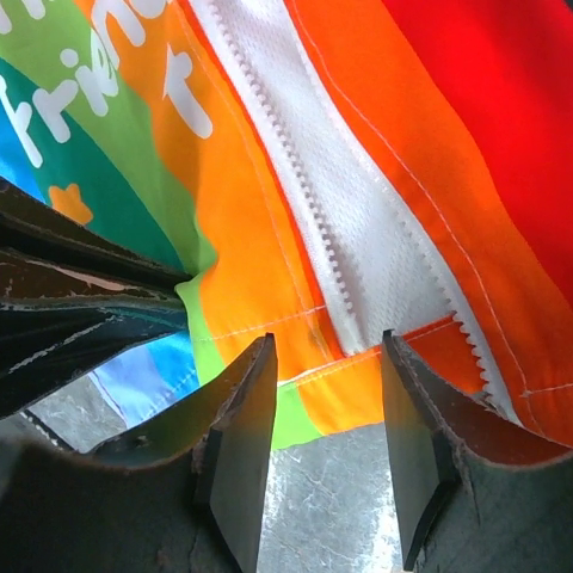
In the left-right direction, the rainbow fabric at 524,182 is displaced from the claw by 4.5 centimetres to the right.
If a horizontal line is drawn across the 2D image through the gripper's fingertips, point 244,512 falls below it.
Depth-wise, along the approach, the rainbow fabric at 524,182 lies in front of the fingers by 1.2 centimetres.
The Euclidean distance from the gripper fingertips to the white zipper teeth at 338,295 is 1.6 centimetres.
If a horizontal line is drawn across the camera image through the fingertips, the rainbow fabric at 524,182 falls above it.
